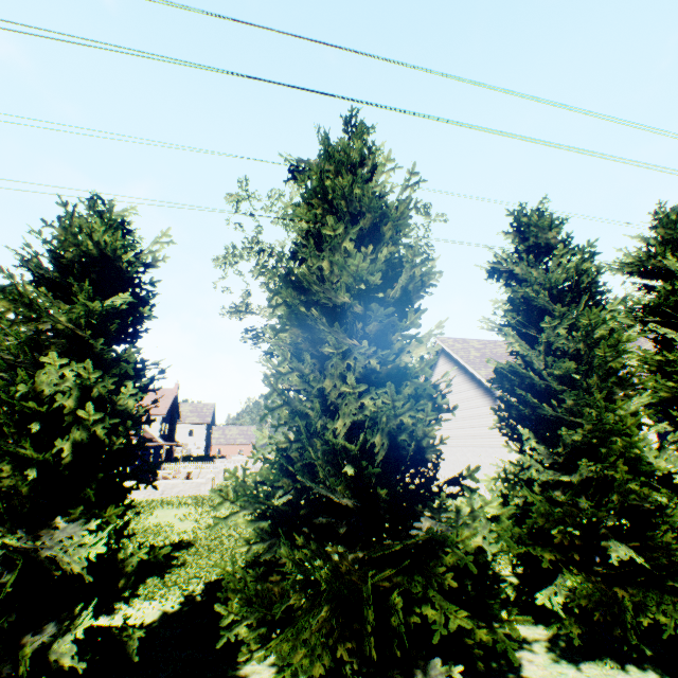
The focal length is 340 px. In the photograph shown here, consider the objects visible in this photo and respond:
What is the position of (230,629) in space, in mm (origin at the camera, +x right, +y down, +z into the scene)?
(-1629, 4363, 5086)

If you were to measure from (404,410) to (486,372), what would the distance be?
1698 centimetres

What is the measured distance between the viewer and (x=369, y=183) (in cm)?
822

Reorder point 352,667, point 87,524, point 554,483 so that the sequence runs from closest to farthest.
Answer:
point 87,524
point 352,667
point 554,483

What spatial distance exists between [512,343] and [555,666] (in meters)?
6.61

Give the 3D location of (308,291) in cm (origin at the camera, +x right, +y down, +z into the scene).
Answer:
(-60, -94, 678)

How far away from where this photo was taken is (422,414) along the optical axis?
5.67 metres

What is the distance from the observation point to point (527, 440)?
845 centimetres

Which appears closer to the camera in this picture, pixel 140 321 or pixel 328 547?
pixel 328 547

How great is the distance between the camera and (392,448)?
20.0 ft

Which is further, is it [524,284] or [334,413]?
[524,284]

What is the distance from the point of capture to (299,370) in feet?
21.5

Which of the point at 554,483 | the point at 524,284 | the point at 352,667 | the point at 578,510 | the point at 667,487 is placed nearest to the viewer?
the point at 352,667

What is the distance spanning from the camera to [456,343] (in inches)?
964

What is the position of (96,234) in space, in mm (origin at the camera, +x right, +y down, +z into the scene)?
(-4362, -1881, 6109)

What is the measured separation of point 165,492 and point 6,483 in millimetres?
17505

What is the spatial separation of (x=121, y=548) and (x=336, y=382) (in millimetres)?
4241

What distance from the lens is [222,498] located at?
233 inches

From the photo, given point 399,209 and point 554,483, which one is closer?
point 399,209

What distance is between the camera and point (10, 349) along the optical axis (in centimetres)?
561

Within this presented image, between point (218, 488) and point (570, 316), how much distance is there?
22.9 meters

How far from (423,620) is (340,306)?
18.6ft

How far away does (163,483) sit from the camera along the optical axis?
20156mm
